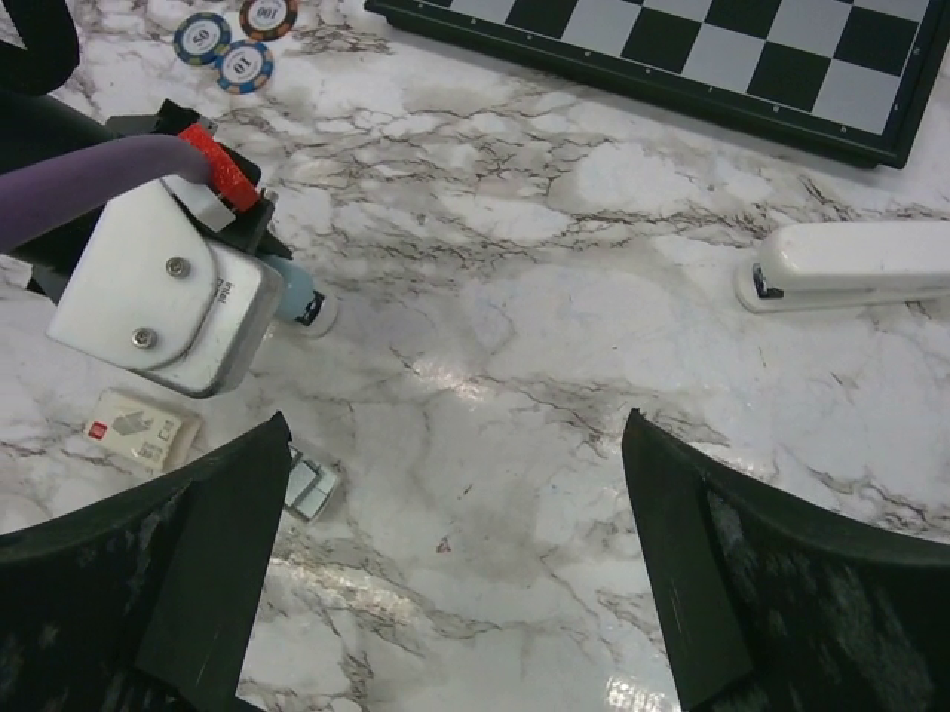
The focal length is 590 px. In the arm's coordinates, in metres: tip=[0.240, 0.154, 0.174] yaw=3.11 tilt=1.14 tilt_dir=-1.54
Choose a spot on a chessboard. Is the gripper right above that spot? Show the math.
Chessboard: at (833, 77)
Where the gripper would land: (508, 475)
Offset right in the image ~ 0.180 m
Offset up in the image ~ 0.204 m
Image right, in the arm's axes = (cos(yaw), sin(yaw)) = (cos(3.11), sin(3.11)) = (-1.000, 0.032)
Image up, in the arm's axes = (-sin(yaw), cos(yaw)) = (-0.032, -1.000)
Move = offset right * image right + offset up * image up = 0.180 * (-1.000, 0.032) + 0.204 * (-0.032, -1.000) = (-0.187, -0.198) m
New position = tip + move = (0.240, 0.154) + (-0.187, -0.198) = (0.053, -0.044) m
Length of the move = sqrt((-0.187)**2 + (-0.198)**2) = 0.272 m
Lined up (within 0.02 m)? 0.272 >= 0.02, so no
